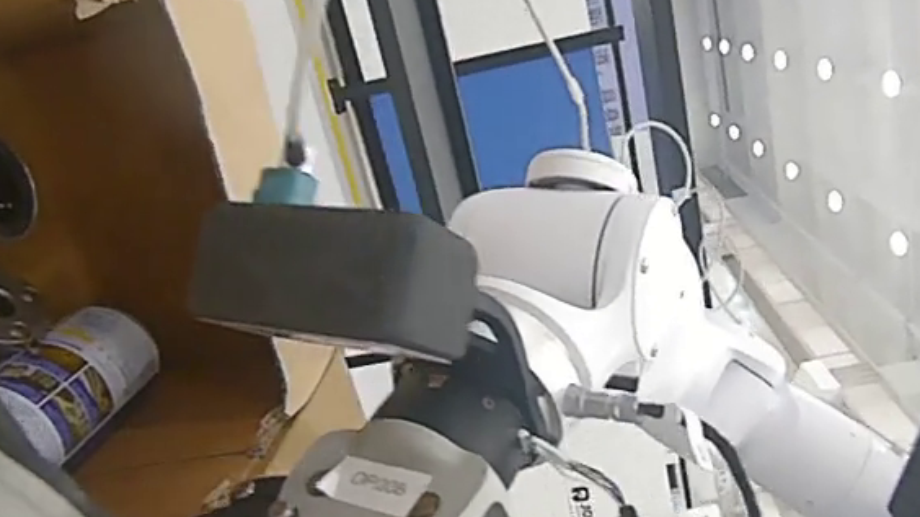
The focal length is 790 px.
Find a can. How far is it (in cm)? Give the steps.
Pixel: (97, 357)
Edges: (39, 338), (115, 414)
Span in pixels = sqrt((115 - 39)^2 + (414 - 338)^2) = 107 px
Physical span: about 5.5 cm
Distance = focal length * physical span / span in pixels = 790 * 5.5 / 107 = 40.6 cm
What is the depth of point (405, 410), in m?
0.272
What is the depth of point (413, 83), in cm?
103.0
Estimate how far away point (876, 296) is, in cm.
667.9
